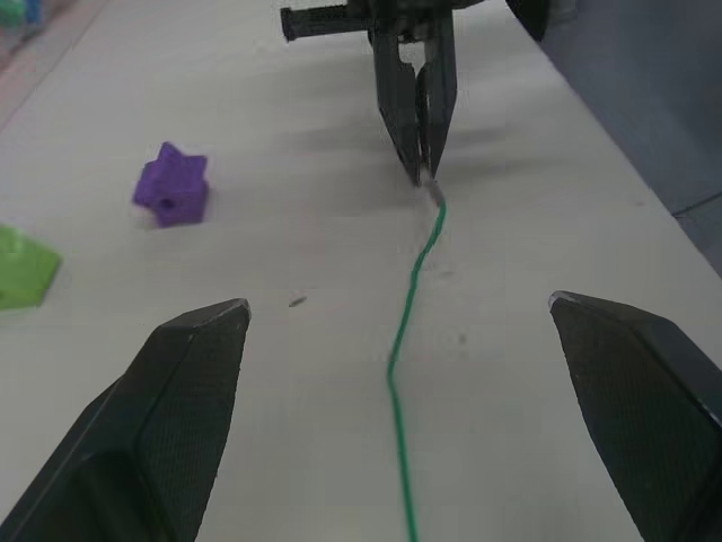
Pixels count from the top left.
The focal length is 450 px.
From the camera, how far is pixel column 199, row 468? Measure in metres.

0.072 metres

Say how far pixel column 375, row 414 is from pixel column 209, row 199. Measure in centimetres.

16.3 centimetres

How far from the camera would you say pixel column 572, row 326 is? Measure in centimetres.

9.3 centimetres

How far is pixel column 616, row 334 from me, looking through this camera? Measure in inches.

3.0 inches

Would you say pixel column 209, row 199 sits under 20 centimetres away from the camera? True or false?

False

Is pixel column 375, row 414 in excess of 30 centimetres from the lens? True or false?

False

